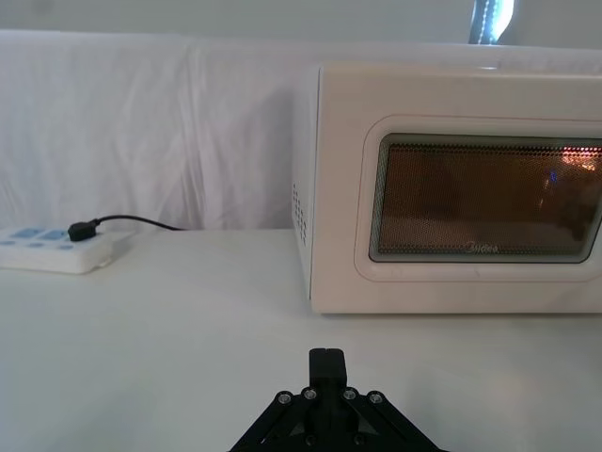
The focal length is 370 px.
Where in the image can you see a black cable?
(133, 217)

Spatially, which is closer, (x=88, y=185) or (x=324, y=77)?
(x=324, y=77)

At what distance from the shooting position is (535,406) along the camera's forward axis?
29.6 centimetres

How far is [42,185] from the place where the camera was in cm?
63.5

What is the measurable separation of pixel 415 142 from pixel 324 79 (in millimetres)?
97

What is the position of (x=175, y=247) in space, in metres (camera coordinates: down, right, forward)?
(0.032, -0.195, 0.565)

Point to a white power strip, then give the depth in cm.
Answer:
[59,249], 47.3 cm

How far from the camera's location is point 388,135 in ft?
1.055

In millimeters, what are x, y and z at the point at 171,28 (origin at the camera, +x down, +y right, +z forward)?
(-401, -269, 751)

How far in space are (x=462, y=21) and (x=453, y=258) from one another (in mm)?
702

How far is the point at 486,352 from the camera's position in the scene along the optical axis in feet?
1.159

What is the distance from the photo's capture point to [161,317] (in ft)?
1.299

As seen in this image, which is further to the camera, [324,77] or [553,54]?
[553,54]

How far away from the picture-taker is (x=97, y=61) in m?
0.577

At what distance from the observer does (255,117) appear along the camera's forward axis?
63.1 cm

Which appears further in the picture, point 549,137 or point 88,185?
point 88,185

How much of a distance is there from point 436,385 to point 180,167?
1.727ft

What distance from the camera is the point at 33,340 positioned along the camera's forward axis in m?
0.355

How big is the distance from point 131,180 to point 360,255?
1.536ft
